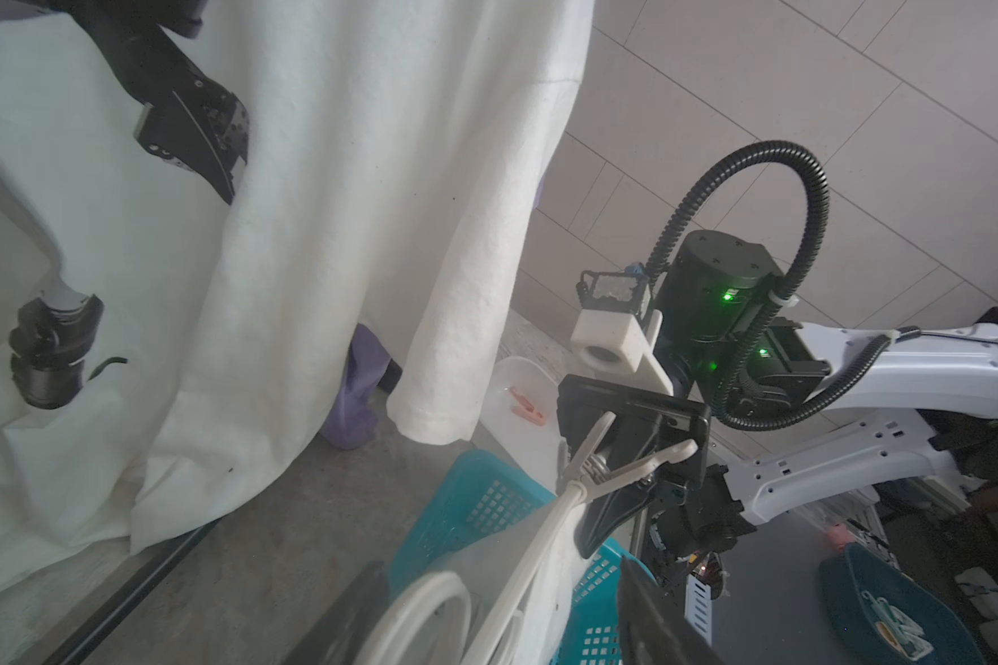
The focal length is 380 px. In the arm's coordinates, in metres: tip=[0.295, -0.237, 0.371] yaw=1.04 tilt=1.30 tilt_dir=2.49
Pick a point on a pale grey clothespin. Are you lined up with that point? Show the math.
Pale grey clothespin: at (631, 474)
Where the gripper would land if lowered vertically: below the image
Offset right in the image ≈ 0.099 m
Offset up in the image ≈ 0.074 m
Image right, in the arm's axes = (cos(yaw), sin(yaw)) = (cos(1.04), sin(1.04)) = (0.506, 0.862)
Image up, in the arm's axes = (-sin(yaw), cos(yaw)) = (-0.862, 0.506)
Move = offset right · image right + offset up · image up = 0.099 · (0.506, 0.862) + 0.074 · (-0.862, 0.506) = (-0.014, 0.123) m
New position = tip + move = (0.295, -0.237) + (-0.014, 0.123) = (0.281, -0.114) m
Distance to move = √((-0.014)² + 0.123²) = 0.124 m
Lined up (within 0.02 m)? 0.124 ≥ 0.02, so no
